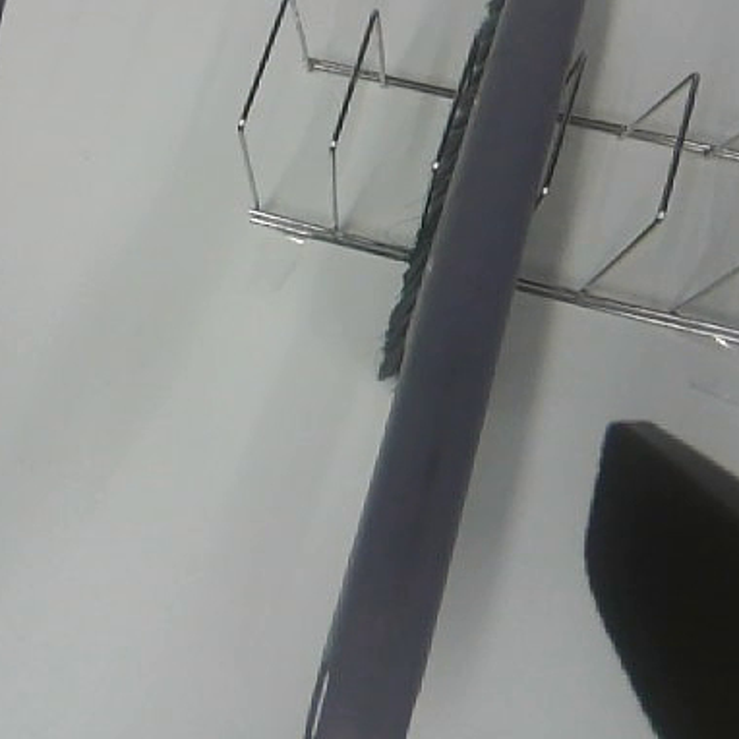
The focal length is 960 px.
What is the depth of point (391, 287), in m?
0.436
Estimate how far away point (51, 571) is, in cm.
42.2
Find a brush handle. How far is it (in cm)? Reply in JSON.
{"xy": [374, 660], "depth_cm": 27.4}
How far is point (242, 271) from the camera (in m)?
0.443
